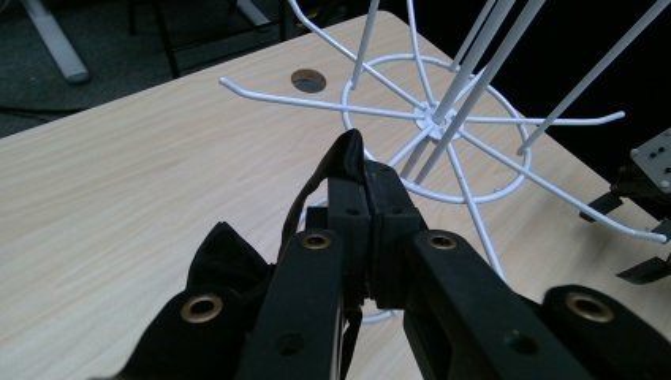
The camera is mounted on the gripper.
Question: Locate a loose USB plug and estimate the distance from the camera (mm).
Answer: Loose USB plug not visible.

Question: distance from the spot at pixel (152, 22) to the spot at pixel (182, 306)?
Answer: 1673 mm.

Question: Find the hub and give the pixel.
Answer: (429, 122)

